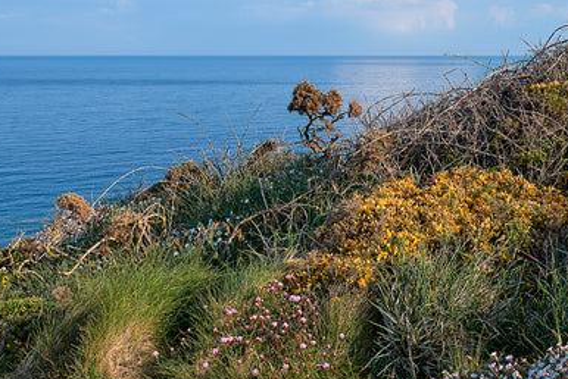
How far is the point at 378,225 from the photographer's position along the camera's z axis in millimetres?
5151

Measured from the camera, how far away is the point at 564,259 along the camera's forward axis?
4.91 m

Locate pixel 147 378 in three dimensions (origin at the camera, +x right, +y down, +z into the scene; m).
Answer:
(-0.95, 1.32, 4.35)

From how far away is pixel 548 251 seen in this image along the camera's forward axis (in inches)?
197

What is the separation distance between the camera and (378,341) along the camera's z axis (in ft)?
14.9

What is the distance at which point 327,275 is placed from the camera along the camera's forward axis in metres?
4.96

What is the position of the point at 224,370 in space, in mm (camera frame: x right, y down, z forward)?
(-406, 1241, 4234)

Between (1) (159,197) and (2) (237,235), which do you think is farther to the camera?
(1) (159,197)

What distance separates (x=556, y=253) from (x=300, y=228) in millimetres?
2523

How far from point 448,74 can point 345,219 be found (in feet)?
10.8

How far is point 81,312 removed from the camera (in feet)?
15.4

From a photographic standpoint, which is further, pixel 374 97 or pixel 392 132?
pixel 374 97

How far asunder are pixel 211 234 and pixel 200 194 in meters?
1.46

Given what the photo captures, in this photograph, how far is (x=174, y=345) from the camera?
4694 mm

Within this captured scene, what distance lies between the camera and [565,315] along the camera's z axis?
13.6 ft

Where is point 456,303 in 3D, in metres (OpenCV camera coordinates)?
(1.26, 0.82, 4.40)

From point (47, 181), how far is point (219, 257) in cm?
1424

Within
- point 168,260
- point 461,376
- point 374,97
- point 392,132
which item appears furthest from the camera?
point 374,97

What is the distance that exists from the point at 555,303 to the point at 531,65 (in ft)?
13.8

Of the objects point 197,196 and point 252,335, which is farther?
point 197,196

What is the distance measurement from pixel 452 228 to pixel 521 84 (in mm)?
2966

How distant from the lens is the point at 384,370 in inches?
169

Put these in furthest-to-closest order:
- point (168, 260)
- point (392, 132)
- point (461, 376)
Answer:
1. point (392, 132)
2. point (168, 260)
3. point (461, 376)
